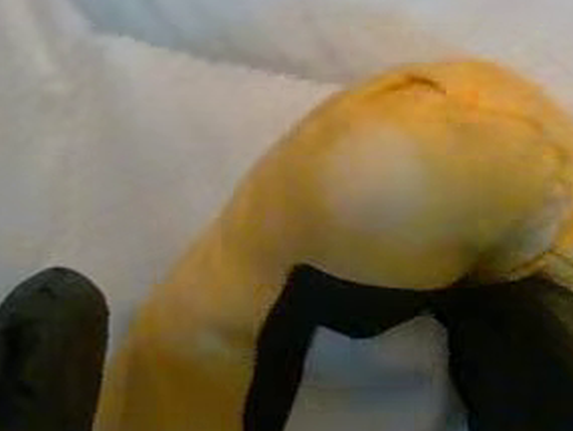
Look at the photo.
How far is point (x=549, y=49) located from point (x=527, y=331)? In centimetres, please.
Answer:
About 3.1 cm
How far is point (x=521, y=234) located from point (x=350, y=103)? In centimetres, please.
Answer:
About 2.3 cm
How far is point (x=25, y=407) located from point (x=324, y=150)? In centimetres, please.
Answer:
About 4.2 cm
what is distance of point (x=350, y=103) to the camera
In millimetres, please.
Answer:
About 89 mm
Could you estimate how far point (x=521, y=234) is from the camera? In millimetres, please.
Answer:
About 87 mm
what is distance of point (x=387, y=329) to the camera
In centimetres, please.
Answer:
About 9.5 cm
